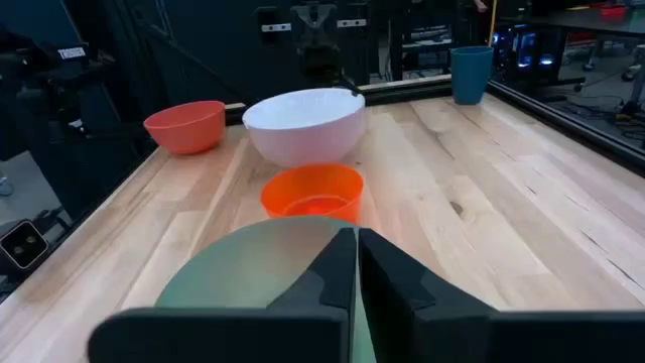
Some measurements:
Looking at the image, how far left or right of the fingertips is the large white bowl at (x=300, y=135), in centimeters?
Around 4.1 centimeters left.

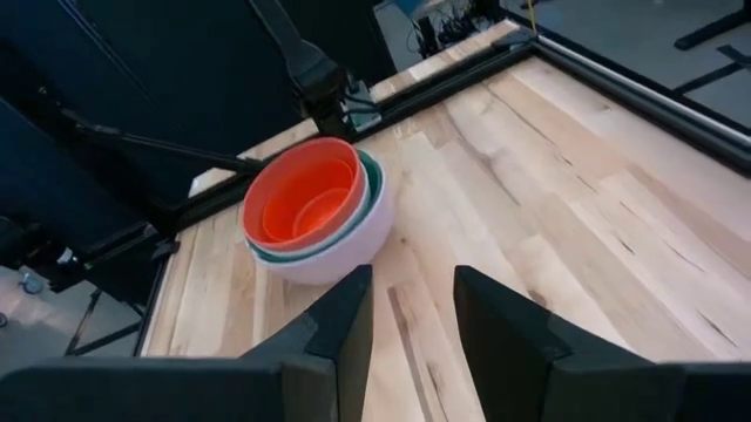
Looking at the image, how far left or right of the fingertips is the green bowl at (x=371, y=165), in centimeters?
Around 1.8 centimeters left.

